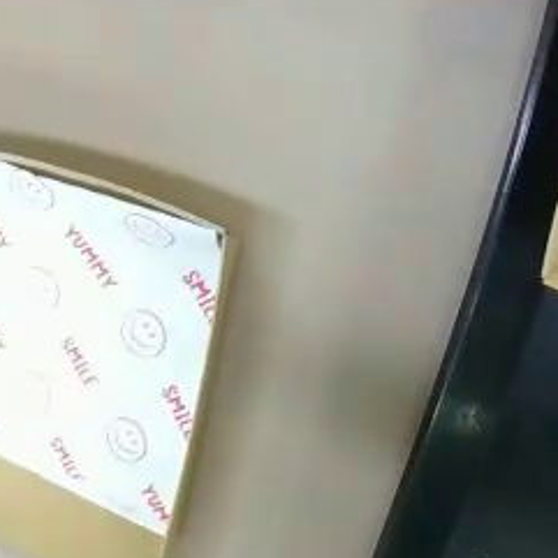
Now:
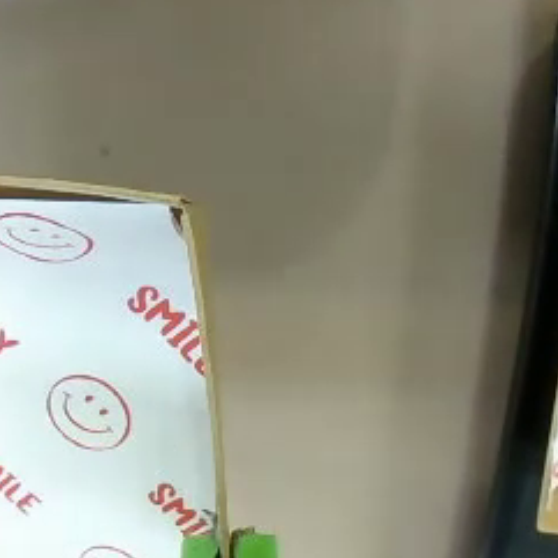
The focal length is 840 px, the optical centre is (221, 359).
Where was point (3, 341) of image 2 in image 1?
moved
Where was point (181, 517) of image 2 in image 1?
moved
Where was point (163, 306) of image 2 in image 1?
moved
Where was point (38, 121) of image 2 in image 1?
out of view
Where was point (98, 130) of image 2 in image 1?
out of view
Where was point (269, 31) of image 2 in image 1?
out of view
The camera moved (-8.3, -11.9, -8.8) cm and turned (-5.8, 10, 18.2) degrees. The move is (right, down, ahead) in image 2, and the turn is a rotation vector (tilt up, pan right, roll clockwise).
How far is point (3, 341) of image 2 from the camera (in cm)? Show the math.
Same point in image 1: it moved, so can't triangulate
Estimated depth: about 13.7 cm
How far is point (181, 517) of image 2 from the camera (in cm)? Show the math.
Same point in image 1: it moved, so can't triangulate
Estimated depth: about 15.2 cm
